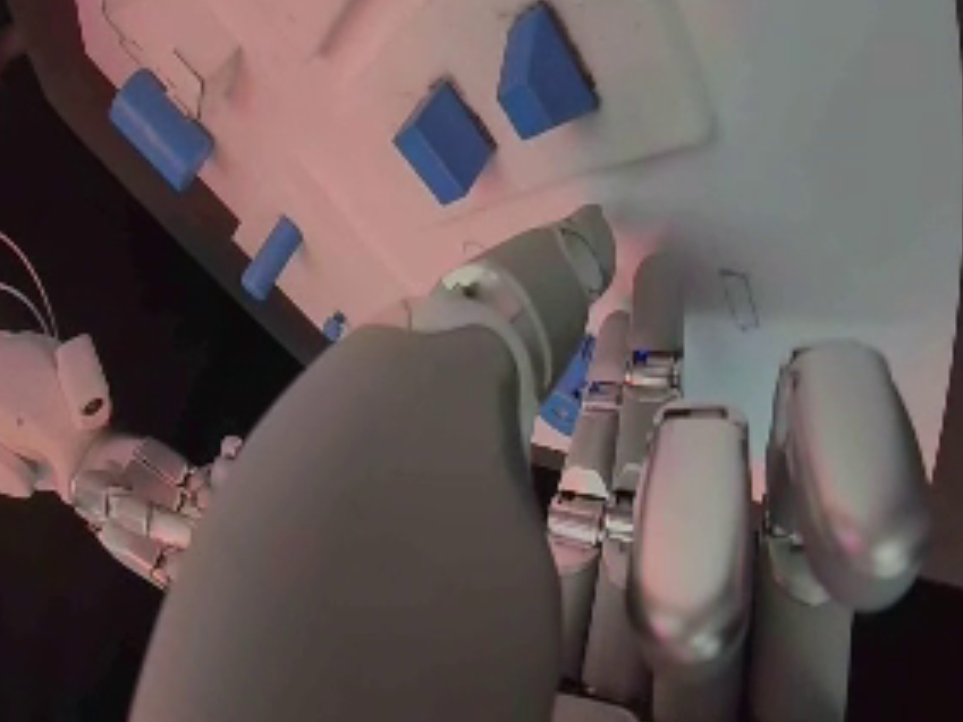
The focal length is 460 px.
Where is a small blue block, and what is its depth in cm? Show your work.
Pixel: (539, 86)
Opposite edges: (514, 26), (560, 125)
Size in the image = sqrt((560 - 514)^2 + (125 - 26)^2) = 109 px
True size ≈ 2.0 cm
Distance from the camera = focal length * true size / size in the image = 460 * 2.0 / 109 = 8.4 cm
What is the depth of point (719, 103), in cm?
7.9
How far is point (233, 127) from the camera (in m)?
0.20
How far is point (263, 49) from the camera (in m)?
0.14
